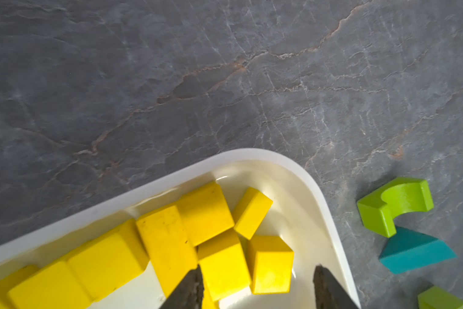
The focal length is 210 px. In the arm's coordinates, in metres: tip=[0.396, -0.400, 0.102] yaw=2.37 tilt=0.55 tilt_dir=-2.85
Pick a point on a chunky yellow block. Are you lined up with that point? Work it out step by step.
Chunky yellow block: at (222, 259)
Spot straight below the gripper: (234, 243)
Gap right in the picture ≈ -0.008 m
Gap up in the picture ≈ -0.010 m
Picture right, in the arm's axes = (cos(yaw), sin(yaw)) = (cos(2.37), sin(2.37)) = (-0.717, 0.697)
Picture up, in the arm's axes = (-sin(yaw), cos(yaw)) = (-0.697, -0.717)
Move = gap right · picture right + gap up · picture up = -0.008 · (-0.717, 0.697) + (-0.010) · (-0.697, -0.717) = (0.013, 0.002) m
Goal = tip + move = (0.396, -0.400) + (0.013, 0.002) = (0.409, -0.398) m
Distance to move = √(0.013² + 0.002²) = 0.013 m
Lined up (within 0.02 m)? 0.013 < 0.02, so yes
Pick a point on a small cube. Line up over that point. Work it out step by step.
Small cube: at (250, 211)
Spot straight below the gripper: (234, 243)
Gap right in the picture ≈ 0.012 m
Gap up in the picture ≈ 0.020 m
Picture right, in the arm's axes = (cos(yaw), sin(yaw)) = (cos(2.37), sin(2.37)) = (-0.717, 0.697)
Picture up, in the arm's axes = (-sin(yaw), cos(yaw)) = (-0.697, -0.717)
Move = gap right · picture right + gap up · picture up = 0.012 · (-0.717, 0.697) + 0.020 · (-0.697, -0.717) = (-0.023, -0.006) m
Goal = tip + move = (0.396, -0.400) + (-0.023, -0.006) = (0.373, -0.406) m
Distance to move = √((-0.023)² + (-0.006)²) = 0.024 m
Lined up before the move (within 0.02 m)? 0.024 ≥ 0.02, so no
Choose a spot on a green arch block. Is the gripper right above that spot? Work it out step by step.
Green arch block: at (401, 197)
Spot straight below the gripper: (234, 243)
Gap right in the picture ≈ 0.167 m
Gap up in the picture ≈ 0.020 m
Picture right, in the arm's axes = (cos(yaw), sin(yaw)) = (cos(2.37), sin(2.37)) = (-0.717, 0.697)
Picture up, in the arm's axes = (-sin(yaw), cos(yaw)) = (-0.697, -0.717)
Move = gap right · picture right + gap up · picture up = 0.167 · (-0.717, 0.697) + 0.020 · (-0.697, -0.717) = (-0.134, 0.102) m
Goal = tip + move = (0.396, -0.400) + (-0.134, 0.102) = (0.262, -0.298) m
Distance to move = √((-0.134)² + 0.102²) = 0.168 m
Lined up (within 0.02 m)? 0.168 ≥ 0.02, so no
